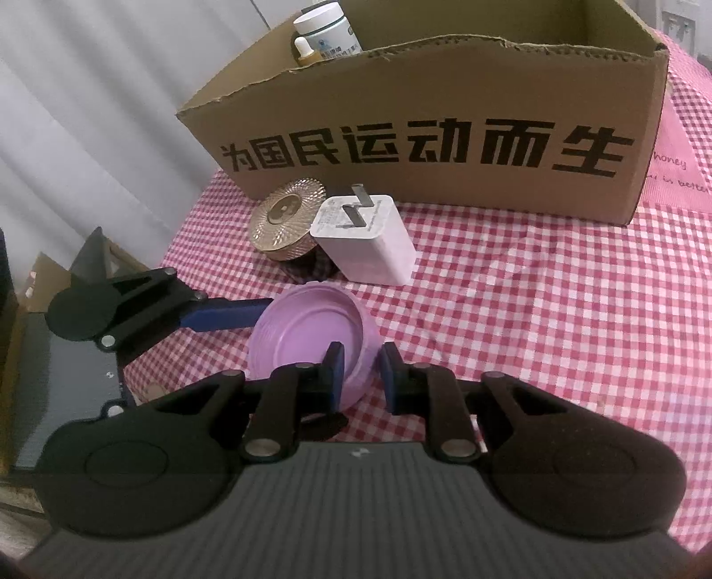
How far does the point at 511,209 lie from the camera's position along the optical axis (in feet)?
0.69

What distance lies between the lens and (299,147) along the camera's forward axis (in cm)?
21.9

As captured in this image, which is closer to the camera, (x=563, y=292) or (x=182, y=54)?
(x=563, y=292)

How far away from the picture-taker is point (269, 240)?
8.08 inches

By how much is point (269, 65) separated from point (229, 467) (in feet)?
1.13

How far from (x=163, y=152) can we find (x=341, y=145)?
43.44 inches

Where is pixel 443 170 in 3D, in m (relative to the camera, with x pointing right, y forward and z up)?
(0.051, 0.197, 0.069)

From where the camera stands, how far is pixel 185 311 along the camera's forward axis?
17.1 cm

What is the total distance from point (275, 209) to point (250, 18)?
1.47m

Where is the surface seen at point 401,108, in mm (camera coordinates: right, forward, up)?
(21, 160, 92)

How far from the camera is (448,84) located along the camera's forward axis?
0.13 m

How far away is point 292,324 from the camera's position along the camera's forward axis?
17.3cm

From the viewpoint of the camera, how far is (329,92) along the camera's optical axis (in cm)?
16.4

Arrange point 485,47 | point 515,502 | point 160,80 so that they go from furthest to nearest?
1. point 160,80
2. point 485,47
3. point 515,502

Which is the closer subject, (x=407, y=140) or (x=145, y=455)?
(x=145, y=455)

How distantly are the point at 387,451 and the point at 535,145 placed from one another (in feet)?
0.53

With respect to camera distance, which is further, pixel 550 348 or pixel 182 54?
pixel 182 54

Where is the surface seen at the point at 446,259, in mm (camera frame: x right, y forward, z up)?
(55, 216, 15)

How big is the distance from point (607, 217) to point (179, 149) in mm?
1262

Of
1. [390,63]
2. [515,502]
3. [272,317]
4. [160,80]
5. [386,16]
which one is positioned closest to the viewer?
[515,502]

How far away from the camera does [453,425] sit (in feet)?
0.22

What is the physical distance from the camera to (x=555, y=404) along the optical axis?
0.07m

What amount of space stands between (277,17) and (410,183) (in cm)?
145.2
